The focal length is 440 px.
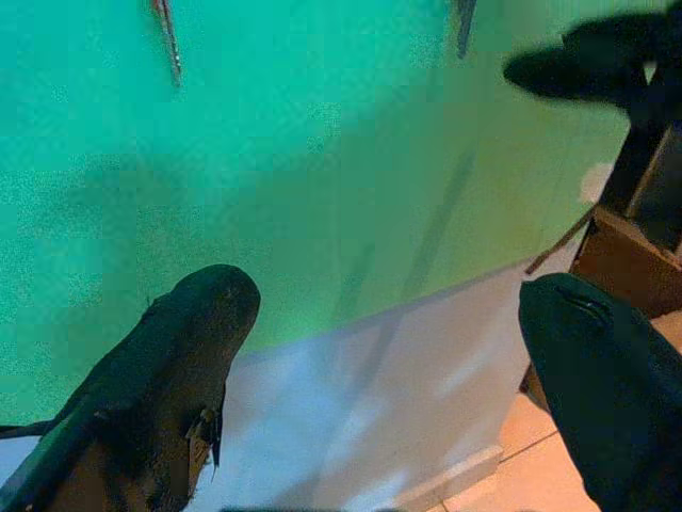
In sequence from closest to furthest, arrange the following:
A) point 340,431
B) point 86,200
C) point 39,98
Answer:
point 39,98
point 86,200
point 340,431

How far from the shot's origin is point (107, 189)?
231mm

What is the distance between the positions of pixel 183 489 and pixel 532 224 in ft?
1.415

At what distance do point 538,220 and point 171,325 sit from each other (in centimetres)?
43.1

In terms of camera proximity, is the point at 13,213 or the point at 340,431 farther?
the point at 340,431

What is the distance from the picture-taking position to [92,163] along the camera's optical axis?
0.725ft

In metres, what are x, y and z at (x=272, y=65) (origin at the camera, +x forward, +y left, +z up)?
(0.233, 0.039, 0.102)

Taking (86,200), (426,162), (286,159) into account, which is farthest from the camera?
(426,162)

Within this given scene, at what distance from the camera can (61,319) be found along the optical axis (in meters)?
0.264

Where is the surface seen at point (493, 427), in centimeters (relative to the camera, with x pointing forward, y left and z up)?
(84.8, -29.2, -33.7)

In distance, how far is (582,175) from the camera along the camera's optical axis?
1.404ft

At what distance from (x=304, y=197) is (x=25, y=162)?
0.501 feet

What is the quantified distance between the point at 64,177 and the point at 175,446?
204 mm

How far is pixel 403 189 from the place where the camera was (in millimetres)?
329

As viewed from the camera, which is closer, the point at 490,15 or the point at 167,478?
the point at 167,478

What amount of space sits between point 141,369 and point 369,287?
12.69 inches

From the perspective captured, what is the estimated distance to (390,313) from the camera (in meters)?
0.420

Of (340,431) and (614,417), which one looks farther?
(340,431)

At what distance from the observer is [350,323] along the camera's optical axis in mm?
401

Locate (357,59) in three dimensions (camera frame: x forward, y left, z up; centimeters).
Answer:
(25.4, -0.8, 11.5)

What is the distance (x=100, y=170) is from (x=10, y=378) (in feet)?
0.512

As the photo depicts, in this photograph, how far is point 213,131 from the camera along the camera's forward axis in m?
0.239

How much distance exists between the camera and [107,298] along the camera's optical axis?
0.270 metres
